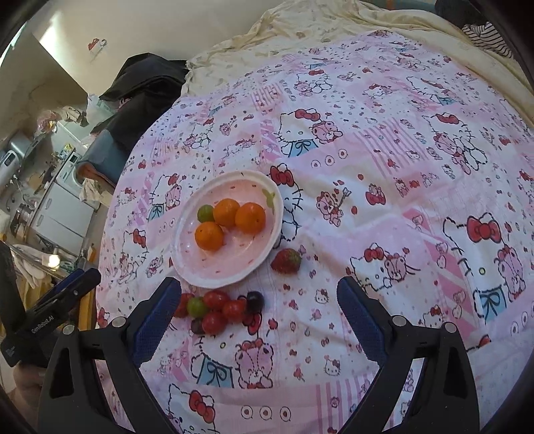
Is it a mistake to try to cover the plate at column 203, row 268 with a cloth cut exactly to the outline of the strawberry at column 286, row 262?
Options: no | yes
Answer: yes
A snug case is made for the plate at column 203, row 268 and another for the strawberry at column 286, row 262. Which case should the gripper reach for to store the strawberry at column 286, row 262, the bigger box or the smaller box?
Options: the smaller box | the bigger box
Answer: the smaller box
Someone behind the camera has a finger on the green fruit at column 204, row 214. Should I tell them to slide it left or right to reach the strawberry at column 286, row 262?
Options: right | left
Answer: right
